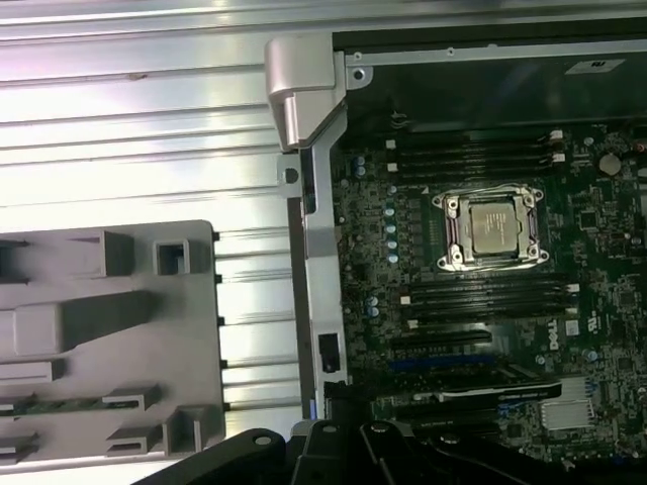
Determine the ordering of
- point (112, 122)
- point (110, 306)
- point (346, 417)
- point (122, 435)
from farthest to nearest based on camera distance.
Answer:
point (112, 122), point (122, 435), point (110, 306), point (346, 417)

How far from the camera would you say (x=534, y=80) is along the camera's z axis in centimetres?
25.5

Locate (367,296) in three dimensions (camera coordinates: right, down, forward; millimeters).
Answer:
(40, 43, 356)

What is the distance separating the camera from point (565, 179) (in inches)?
14.34

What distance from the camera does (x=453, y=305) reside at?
1.172 ft

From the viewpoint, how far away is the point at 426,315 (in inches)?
13.98

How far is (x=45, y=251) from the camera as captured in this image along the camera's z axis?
364 mm

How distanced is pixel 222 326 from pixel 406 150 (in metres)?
0.23

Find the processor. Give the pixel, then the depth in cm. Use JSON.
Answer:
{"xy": [492, 224], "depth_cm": 35.4}

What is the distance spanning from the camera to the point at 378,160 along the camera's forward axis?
361 mm

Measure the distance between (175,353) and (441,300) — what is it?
24.5 cm

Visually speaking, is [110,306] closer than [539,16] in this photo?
Yes

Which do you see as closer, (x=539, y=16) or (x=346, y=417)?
(x=346, y=417)

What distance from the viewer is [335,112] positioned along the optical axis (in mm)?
220

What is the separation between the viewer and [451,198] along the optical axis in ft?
1.18

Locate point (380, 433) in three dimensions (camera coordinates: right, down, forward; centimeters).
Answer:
(1.6, 5.1, 11.0)

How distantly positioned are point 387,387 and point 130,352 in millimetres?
231

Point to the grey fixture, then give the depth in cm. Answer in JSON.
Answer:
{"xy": [191, 333], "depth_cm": 36.5}

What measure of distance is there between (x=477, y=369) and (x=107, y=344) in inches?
12.76
